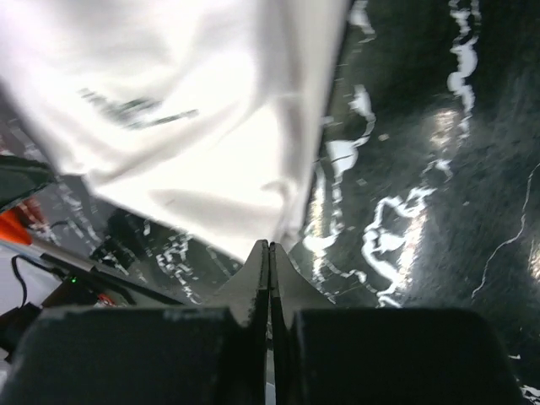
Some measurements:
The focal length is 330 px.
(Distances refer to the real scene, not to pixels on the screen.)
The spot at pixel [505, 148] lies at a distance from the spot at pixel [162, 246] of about 29.6cm.
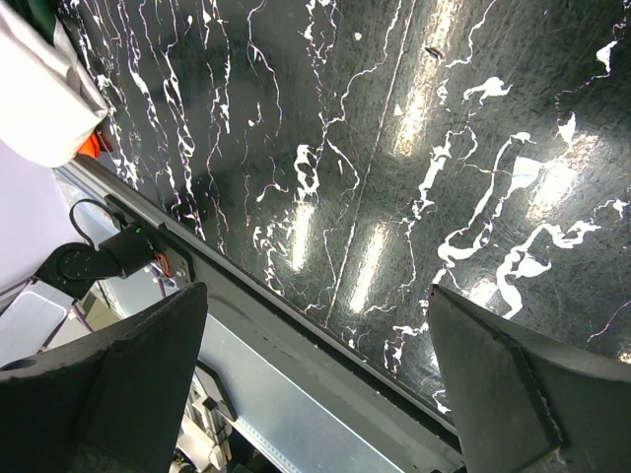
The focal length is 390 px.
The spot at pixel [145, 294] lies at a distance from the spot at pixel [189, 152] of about 47.0cm.
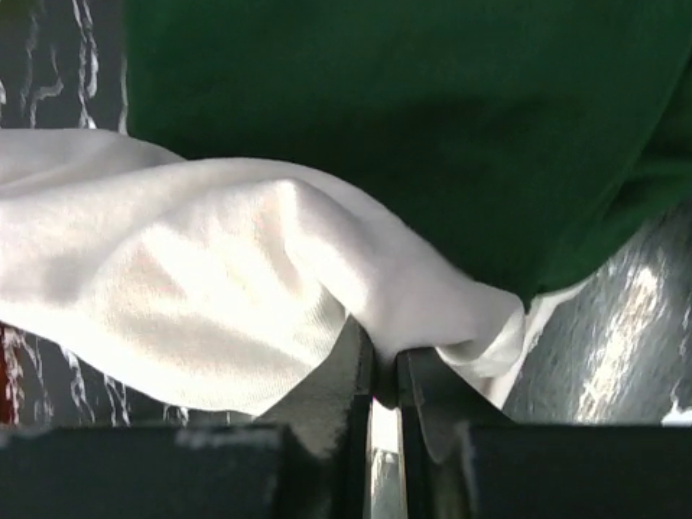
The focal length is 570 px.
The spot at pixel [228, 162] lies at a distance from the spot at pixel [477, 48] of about 11.5cm.
